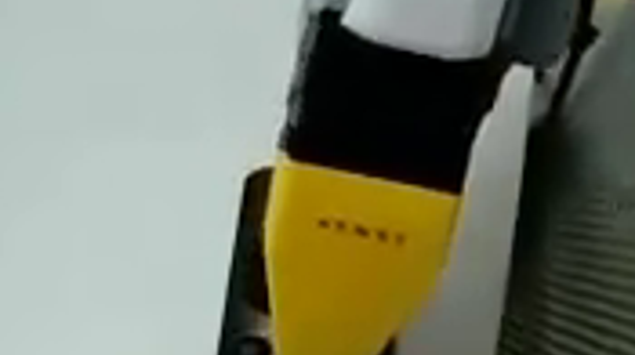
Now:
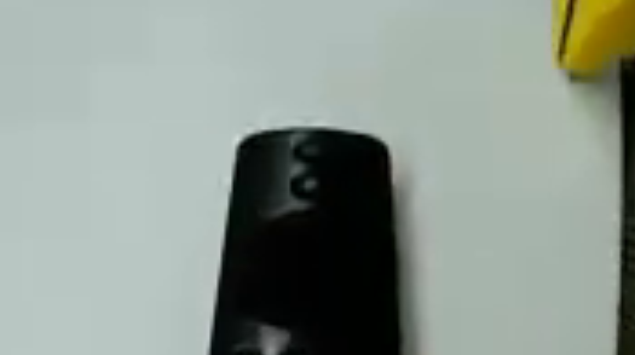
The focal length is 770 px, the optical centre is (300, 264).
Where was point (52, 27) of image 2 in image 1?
[15, 111]
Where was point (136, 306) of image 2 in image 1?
[59, 334]
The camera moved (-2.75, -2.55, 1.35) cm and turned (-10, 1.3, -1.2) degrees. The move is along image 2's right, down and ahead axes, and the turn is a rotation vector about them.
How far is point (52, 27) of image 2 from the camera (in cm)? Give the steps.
In image 1: (15, 111)
Lens distortion: too large to triangulate
Depth by eye ≈ 23.3 cm
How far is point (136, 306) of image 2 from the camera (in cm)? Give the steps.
In image 1: (59, 334)
Lens distortion: too large to triangulate
Depth by eye ≈ 16.9 cm
